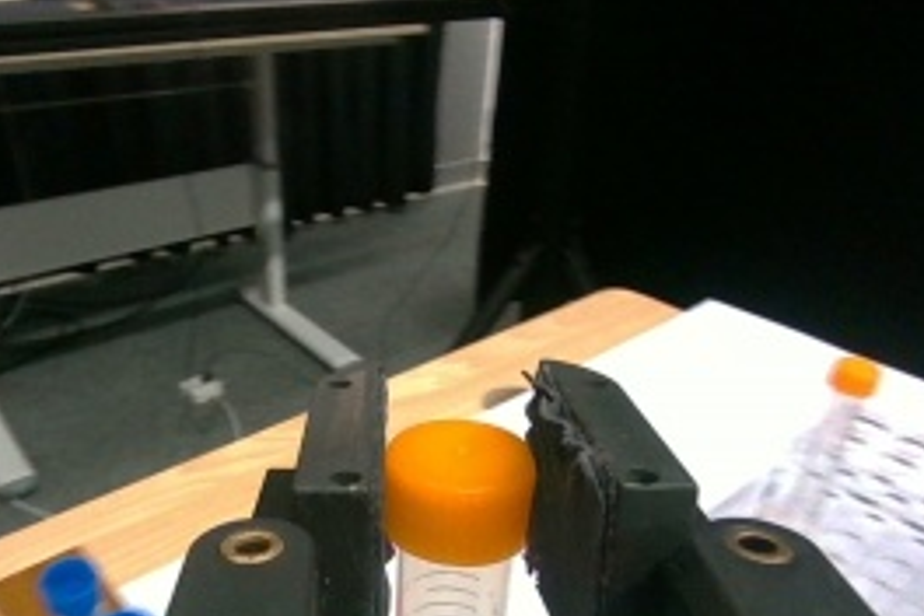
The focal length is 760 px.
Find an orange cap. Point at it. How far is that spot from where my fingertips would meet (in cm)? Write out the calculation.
Where the fingertips would meet: pixel (453, 454), depth ≈ 11.4 cm
Orange cap: pixel (453, 495), depth ≈ 8.6 cm
Ahead = object depth - fingertip depth = 8.6 - 11.4 = -2.8 cm
Right of the fingertips ≈ -0.2 cm
Down from the fingertips ≈ 0.3 cm
Straight-line distance = sqrt(ahead^2 + right^2 + down^2) = sqrt((-2.8)^2 + (-0.2)^2 + 0.3^2) = 2.8 cm
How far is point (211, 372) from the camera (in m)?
1.757
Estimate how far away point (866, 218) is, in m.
1.057
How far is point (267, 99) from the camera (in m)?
1.683
